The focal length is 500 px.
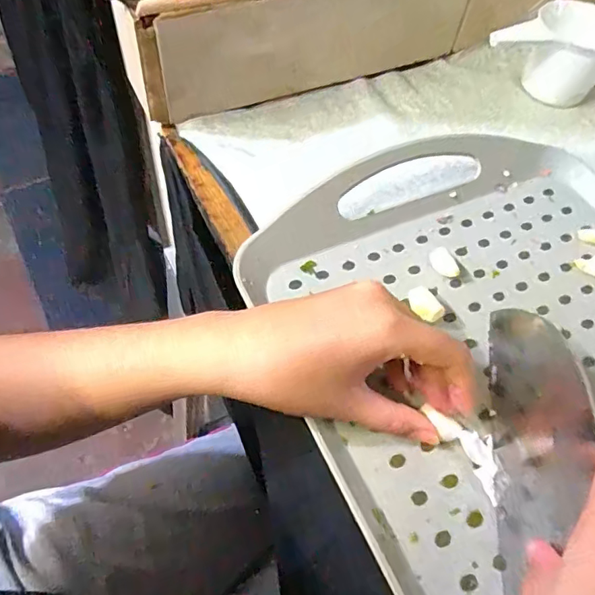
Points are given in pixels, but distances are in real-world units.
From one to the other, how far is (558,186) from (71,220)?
115.6cm

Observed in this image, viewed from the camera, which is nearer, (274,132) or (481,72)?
(274,132)

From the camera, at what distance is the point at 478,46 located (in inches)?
19.85

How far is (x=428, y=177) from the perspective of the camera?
412 mm

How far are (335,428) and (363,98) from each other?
0.31 m

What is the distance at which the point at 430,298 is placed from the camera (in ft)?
1.05

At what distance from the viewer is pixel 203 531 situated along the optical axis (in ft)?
1.37

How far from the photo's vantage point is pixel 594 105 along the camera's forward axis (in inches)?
19.03

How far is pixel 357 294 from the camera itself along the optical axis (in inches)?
9.79

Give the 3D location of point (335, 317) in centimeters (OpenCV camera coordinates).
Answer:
(1.9, 1.0, 24.7)

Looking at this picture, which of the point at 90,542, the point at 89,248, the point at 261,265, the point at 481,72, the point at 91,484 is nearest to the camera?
the point at 261,265

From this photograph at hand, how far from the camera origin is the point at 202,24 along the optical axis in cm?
35.2

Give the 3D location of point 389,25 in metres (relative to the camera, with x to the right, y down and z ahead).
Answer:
(0.081, -0.239, 0.430)

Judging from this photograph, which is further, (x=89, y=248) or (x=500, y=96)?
(x=89, y=248)

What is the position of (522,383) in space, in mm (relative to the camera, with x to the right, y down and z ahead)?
(140, 53, 315)

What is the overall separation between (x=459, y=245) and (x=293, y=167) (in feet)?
0.50

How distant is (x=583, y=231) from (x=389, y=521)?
262 millimetres

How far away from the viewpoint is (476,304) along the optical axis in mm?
340

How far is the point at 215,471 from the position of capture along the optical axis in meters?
0.45

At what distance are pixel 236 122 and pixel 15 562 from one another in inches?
15.22

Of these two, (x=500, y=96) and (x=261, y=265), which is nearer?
(x=261, y=265)

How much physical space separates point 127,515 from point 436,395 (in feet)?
0.94

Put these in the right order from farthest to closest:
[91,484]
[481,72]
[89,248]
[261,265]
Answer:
[89,248]
[481,72]
[91,484]
[261,265]
